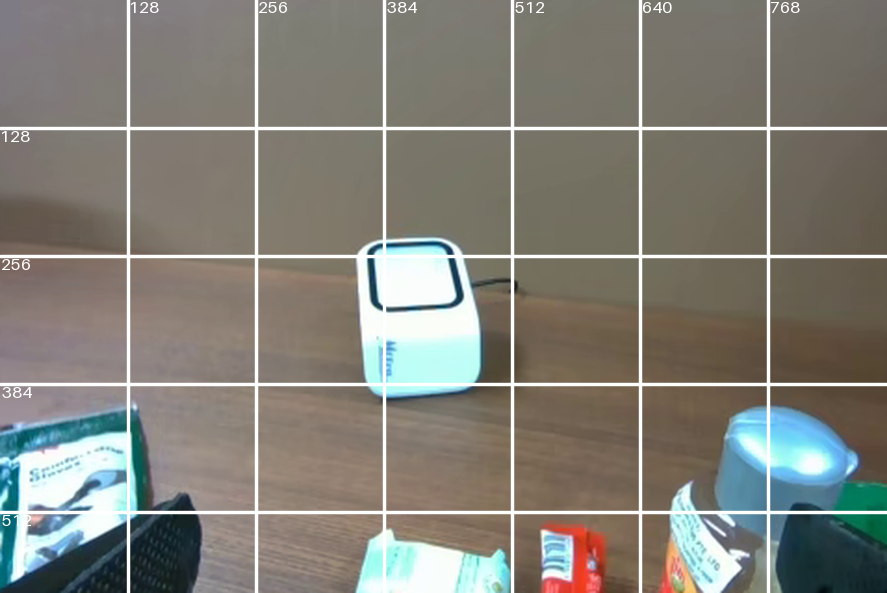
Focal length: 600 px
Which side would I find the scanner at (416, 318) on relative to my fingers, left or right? left
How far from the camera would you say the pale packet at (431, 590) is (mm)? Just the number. 268
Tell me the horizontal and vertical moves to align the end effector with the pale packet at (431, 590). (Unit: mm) 27 to the left, 153 down
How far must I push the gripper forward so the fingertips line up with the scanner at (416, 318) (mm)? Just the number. 338
